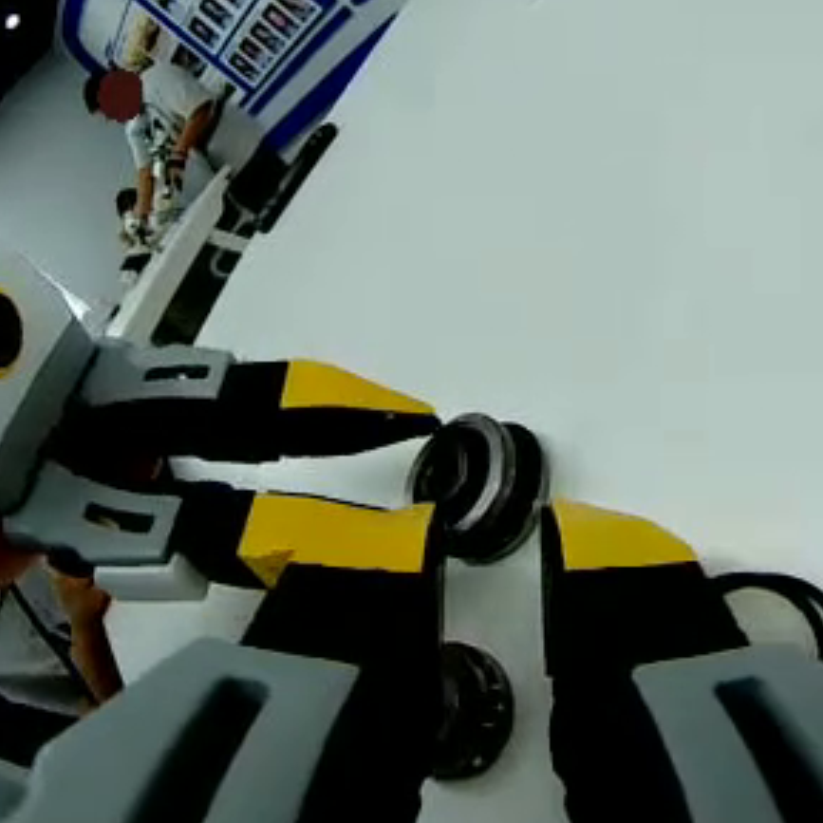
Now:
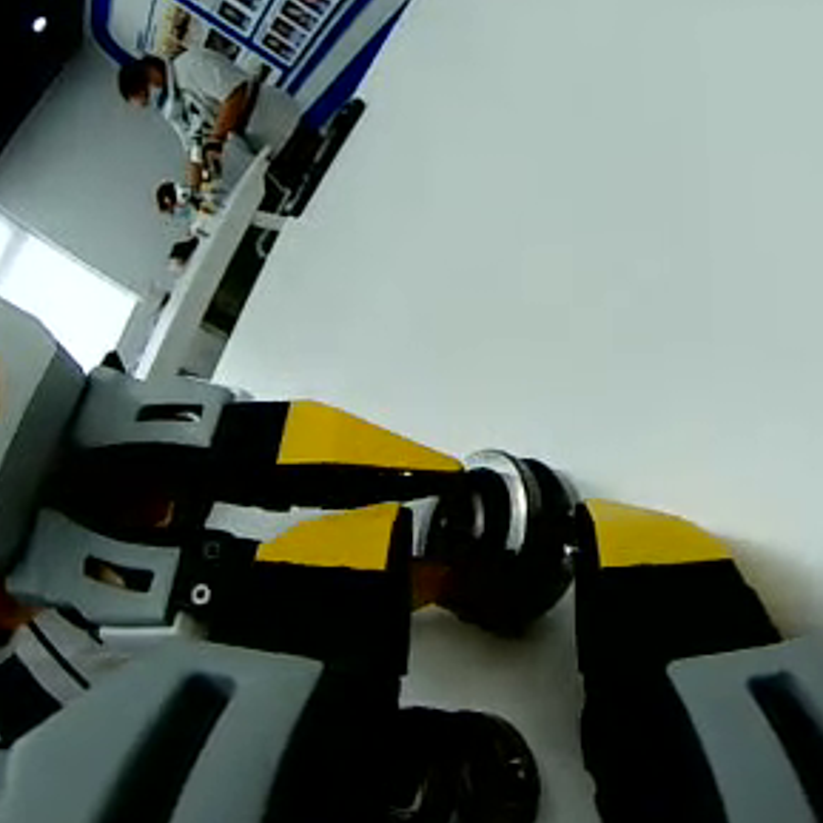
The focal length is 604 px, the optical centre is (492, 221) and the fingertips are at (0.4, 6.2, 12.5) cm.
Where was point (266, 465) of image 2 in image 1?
[268, 415]
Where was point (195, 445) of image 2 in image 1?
[203, 397]
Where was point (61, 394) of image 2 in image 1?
[74, 354]
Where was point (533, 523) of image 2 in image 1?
[509, 480]
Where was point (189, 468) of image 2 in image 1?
[194, 422]
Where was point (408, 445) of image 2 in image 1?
[395, 396]
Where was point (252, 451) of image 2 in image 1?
[253, 405]
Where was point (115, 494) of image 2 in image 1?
[118, 448]
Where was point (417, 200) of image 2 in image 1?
[395, 214]
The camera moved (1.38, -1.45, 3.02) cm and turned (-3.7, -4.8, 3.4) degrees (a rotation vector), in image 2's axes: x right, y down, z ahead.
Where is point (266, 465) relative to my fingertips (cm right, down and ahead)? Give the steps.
In image 1: (268, 415)
Lens distortion: too large to triangulate
Depth by eye ≈ 13.7 cm
Right of the camera ≈ -5.8 cm
Down from the camera ≈ 6.2 cm
Offset = (right, down, depth) - fingertips = (-5.8, 6.2, 13.7) - (0.4, 6.2, 12.5) = (-6.2, 0.0, 1.2) cm
Would the fingertips close on that exact spot? no
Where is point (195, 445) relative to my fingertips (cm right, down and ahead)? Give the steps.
In image 1: (203, 397)
Lens distortion: too large to triangulate
Depth by eye ≈ 14.0 cm
Right of the camera ≈ -8.0 cm
Down from the camera ≈ 6.0 cm
Offset = (right, down, depth) - fingertips = (-8.0, 6.0, 14.0) - (0.4, 6.2, 12.5) = (-8.4, -0.2, 1.5) cm
Would the fingertips close on that exact spot? no
